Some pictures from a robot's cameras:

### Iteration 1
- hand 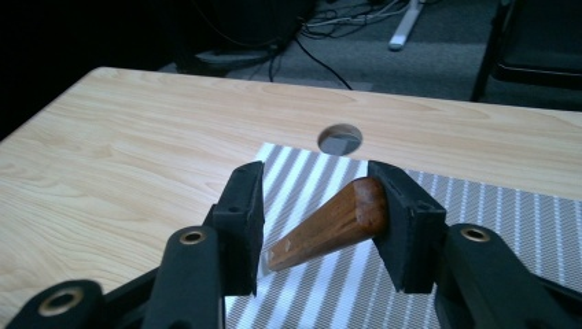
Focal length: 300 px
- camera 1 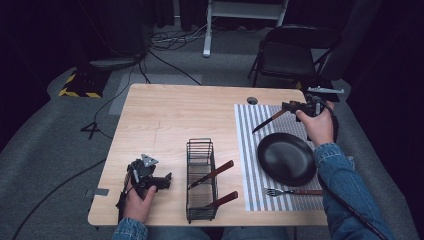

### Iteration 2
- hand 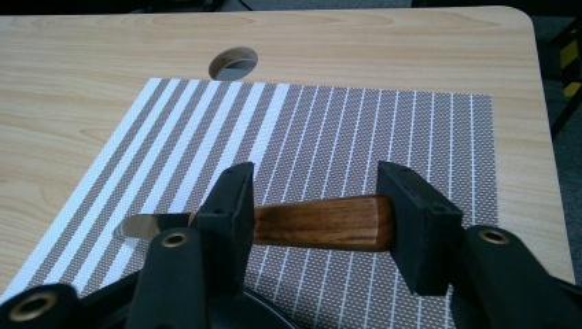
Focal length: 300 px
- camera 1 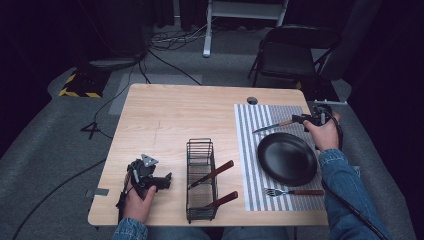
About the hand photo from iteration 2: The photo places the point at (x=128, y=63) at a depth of three hundred twenty-five millimetres.
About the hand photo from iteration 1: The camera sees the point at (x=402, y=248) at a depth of seventy-four millimetres.
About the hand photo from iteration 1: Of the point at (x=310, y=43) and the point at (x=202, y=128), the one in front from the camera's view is the point at (x=202, y=128).
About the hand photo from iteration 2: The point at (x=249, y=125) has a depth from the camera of two hundred forty-three millimetres.
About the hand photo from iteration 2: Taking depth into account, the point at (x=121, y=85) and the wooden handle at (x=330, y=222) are two hundred ninety-nine millimetres apart.
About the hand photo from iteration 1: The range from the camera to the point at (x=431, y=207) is seventy-one millimetres.
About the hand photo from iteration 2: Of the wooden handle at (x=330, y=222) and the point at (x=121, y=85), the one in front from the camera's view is the wooden handle at (x=330, y=222).
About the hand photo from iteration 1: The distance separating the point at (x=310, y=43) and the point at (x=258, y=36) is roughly three hundred nine millimetres.
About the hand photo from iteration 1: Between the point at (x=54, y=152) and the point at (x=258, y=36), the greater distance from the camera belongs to the point at (x=258, y=36).
